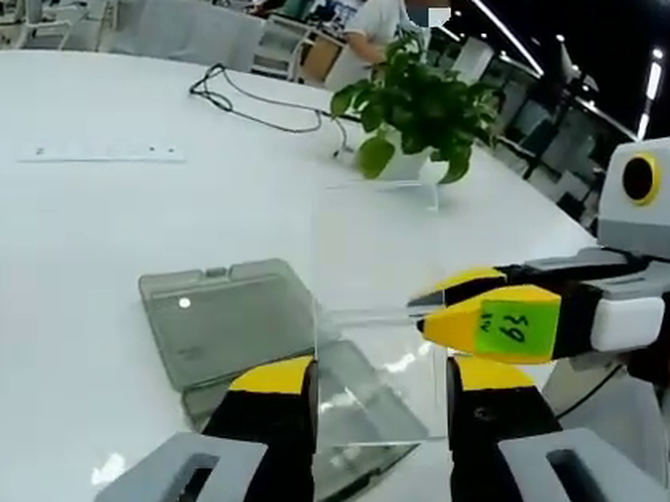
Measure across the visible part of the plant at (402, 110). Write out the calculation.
Actual size: about 27.6 cm
Edge pixels: (364, 80), (467, 162)
Size in pixels = sqrt((467 - 364)^2 + (162 - 80)^2) = 132 px
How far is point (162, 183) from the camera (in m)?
0.395
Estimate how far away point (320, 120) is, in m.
0.923
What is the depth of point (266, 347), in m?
0.259
